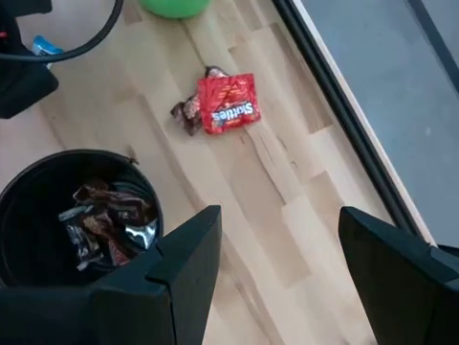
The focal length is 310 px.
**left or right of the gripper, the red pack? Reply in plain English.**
Left, judging by the image.

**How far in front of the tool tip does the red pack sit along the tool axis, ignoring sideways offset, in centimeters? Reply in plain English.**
About 32.8 cm, forward only.

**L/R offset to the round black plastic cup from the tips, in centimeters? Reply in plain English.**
Something like 24.2 cm to the left.

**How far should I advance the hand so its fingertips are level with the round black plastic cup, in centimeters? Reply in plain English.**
16.5 cm more.

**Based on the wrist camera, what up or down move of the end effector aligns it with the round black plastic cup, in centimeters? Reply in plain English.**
Offset is 12.5 cm down.

